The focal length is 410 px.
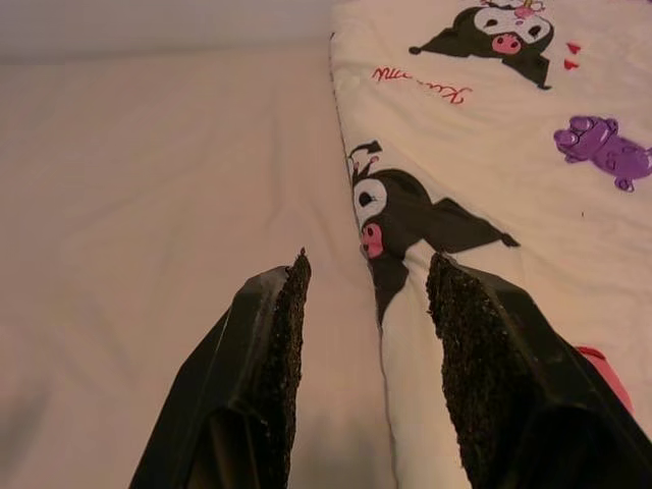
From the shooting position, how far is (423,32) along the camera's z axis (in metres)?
0.66

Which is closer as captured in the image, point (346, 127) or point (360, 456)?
point (360, 456)

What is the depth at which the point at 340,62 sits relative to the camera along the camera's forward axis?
25.93 inches

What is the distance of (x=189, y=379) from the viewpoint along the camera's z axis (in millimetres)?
66

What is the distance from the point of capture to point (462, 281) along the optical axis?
3.48 inches

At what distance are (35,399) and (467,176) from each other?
49.0 cm

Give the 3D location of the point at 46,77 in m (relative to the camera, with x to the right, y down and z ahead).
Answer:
(-0.573, -0.337, 0.850)

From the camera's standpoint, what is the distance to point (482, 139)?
49.7cm

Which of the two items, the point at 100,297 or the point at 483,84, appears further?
the point at 483,84

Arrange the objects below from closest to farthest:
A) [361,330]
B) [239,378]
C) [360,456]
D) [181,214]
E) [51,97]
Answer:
[239,378], [360,456], [361,330], [181,214], [51,97]

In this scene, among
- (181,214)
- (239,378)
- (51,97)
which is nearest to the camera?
(239,378)

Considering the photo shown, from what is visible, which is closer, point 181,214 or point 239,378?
point 239,378

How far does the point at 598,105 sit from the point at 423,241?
324mm

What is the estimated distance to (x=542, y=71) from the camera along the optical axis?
1.884 ft

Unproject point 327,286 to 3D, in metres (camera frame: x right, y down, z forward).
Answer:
(0.001, 0.047, 0.440)

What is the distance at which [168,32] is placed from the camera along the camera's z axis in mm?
828

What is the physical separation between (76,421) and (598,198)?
0.55 metres

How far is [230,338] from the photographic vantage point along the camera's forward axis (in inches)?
2.75

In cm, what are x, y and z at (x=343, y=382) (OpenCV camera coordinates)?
(1.6, 12.5, 37.2)

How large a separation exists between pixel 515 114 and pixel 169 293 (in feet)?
1.54

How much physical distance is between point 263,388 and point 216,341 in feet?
0.04

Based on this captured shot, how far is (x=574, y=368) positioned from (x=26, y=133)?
3.070 ft

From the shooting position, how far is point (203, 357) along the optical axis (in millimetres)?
69
